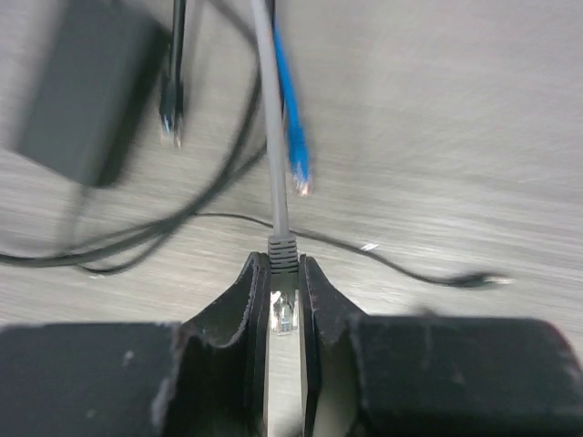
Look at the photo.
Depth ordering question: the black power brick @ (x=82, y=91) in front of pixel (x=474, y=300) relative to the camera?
Yes.
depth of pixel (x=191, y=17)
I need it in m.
Roughly 0.226 m.
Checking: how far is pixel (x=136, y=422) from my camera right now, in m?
Roughly 0.029 m.
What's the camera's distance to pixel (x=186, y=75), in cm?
Roughly 23.1 cm.
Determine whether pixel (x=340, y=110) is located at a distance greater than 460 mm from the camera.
No.
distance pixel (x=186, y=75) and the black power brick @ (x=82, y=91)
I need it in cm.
Roughly 6.2 cm.
